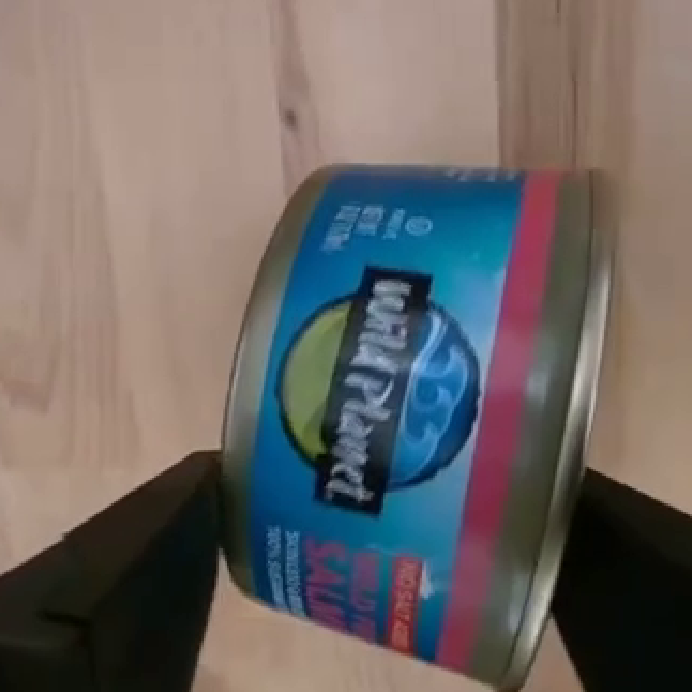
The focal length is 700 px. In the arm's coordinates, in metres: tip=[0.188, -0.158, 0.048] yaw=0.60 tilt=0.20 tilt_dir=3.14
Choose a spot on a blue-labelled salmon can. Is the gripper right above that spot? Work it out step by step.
Blue-labelled salmon can: pixel (418, 352)
Where the gripper would land: (367, 494)
Error right in the picture: about 0.007 m
Error up in the picture: about 0.028 m
Picture right, in the arm's axes = (cos(yaw), sin(yaw)) = (cos(0.60), sin(0.60)) = (0.825, 0.565)
Picture up, in the arm's axes = (-sin(yaw), cos(yaw)) = (-0.565, 0.825)
Move = error right * picture right + error up * picture up = 0.007 * (0.825, 0.565) + 0.028 * (-0.565, 0.825) = (-0.010, 0.027) m
Target = tip + move = (0.188, -0.158) + (-0.010, 0.027) = (0.178, -0.131) m
Length of the move = sqrt((-0.010)^2 + 0.027^2) = 0.029 m
Lined up (within 0.02 m)? 0.029 >= 0.02, so no
